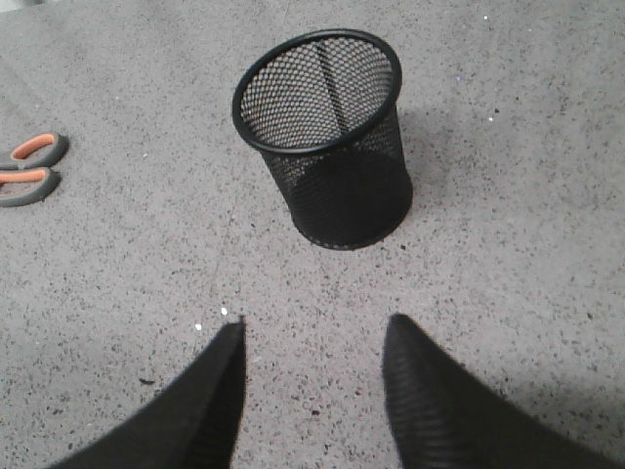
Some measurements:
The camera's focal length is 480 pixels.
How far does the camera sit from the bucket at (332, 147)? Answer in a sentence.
It's about 8.6 inches away.
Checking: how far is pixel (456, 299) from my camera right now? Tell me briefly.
Approximately 10.3 inches.
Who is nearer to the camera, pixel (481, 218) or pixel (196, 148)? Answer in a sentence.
Pixel (481, 218) sits closer.
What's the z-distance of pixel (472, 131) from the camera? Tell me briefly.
12.7 inches from the camera.
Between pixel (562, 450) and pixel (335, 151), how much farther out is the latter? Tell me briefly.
Just about 6.4 inches.
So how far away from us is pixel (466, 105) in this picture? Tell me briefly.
13.3 inches.
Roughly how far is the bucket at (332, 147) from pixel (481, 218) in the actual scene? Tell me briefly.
Around 4.6 inches.
